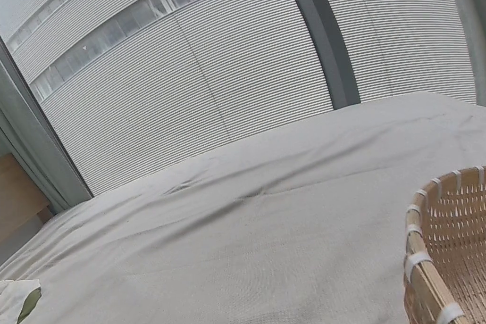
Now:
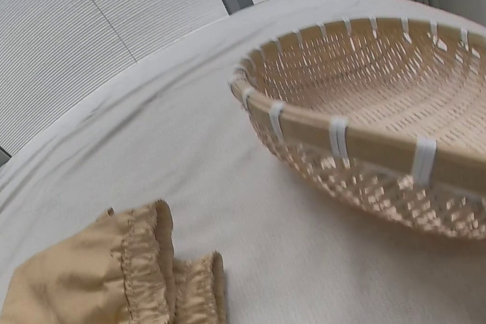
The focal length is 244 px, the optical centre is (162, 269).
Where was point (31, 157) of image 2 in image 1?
[110, 208]
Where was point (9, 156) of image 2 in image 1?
[91, 196]
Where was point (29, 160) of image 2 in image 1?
[108, 210]
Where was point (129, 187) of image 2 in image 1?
[215, 311]
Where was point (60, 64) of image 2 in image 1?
[161, 123]
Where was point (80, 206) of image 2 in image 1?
[149, 304]
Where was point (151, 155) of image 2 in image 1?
[249, 274]
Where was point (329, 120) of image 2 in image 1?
moved
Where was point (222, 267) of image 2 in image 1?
out of view
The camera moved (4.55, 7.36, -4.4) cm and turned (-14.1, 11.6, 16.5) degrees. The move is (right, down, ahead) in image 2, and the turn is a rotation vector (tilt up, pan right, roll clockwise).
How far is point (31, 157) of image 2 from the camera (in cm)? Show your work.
Match in image 1: (110, 208)
Lens distortion: too large to triangulate
Depth: about 75.5 cm
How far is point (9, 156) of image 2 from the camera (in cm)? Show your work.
Match in image 1: (91, 196)
Lens distortion: too large to triangulate
Depth: about 114.9 cm
